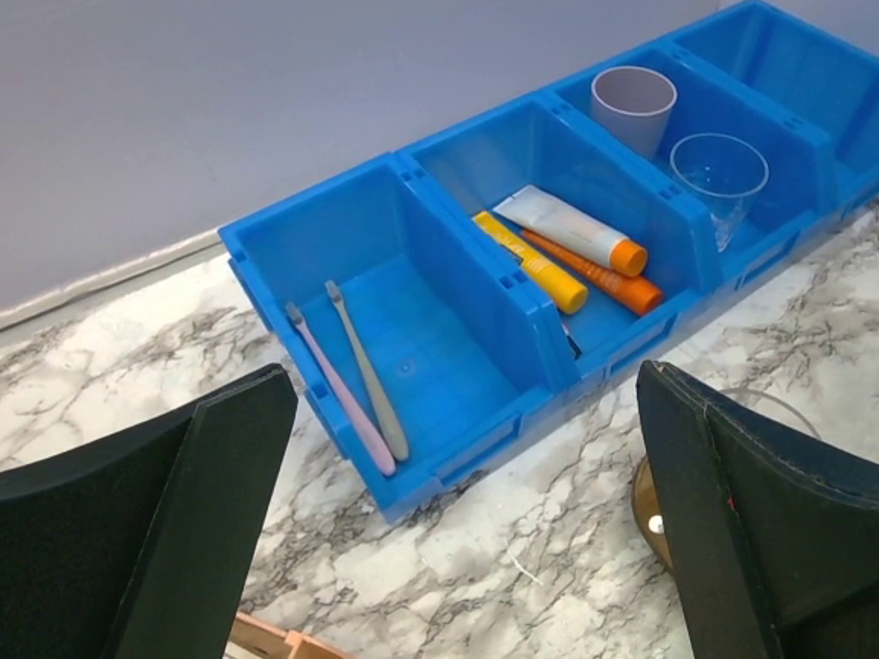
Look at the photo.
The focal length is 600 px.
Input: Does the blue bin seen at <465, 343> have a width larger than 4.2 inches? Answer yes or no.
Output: Yes.
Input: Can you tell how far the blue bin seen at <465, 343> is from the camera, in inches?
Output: 20.0 inches.
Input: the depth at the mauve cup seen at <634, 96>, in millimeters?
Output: 584 millimeters.
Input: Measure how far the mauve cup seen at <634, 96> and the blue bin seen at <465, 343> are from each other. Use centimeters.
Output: 29.7 centimeters.
